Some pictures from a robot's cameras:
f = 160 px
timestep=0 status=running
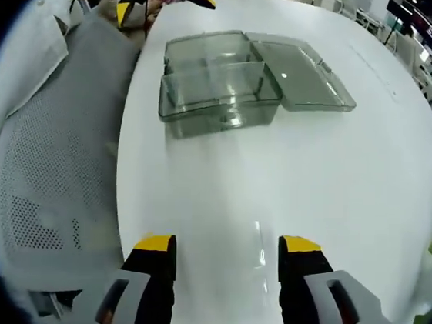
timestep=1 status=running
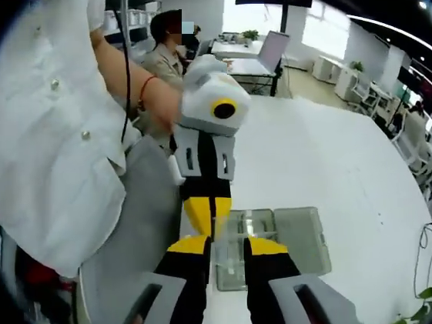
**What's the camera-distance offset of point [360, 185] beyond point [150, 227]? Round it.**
0.09 metres

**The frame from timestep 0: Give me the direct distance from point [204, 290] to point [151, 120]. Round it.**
0.20 metres

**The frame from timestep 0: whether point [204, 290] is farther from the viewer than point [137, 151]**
No

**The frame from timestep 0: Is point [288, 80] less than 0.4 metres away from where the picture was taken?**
Yes

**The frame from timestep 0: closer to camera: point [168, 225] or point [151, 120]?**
Point [168, 225]

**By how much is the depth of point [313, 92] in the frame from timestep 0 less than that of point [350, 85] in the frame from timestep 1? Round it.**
2.13 metres

